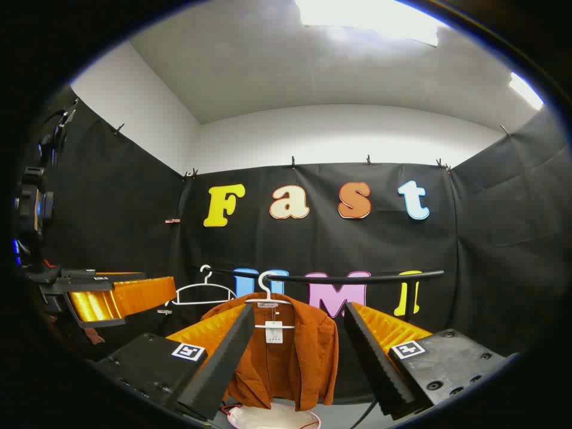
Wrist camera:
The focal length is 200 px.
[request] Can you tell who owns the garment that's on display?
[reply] I can't tell who owns it from this photo.
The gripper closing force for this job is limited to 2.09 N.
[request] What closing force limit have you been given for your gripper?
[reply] My gripper's closing force is limited to 2.09 N.
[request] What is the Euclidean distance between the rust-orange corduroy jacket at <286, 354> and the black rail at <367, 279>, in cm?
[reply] 36.9 centimeters
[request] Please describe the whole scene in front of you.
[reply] I see a space with black cloth hung along the walls and colourful cut-out letters fixed to the back one. A dark bar runs across the middle, holding an orange-brown jacket on a white hanger and another hanger with nothing on it. My gripper's fingers reach in from the bottom, and bright lights show on the ceiling.
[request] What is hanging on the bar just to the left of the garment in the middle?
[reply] It's an empty white clothes hanger.
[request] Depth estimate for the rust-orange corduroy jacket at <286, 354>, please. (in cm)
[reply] 40.4 centimeters
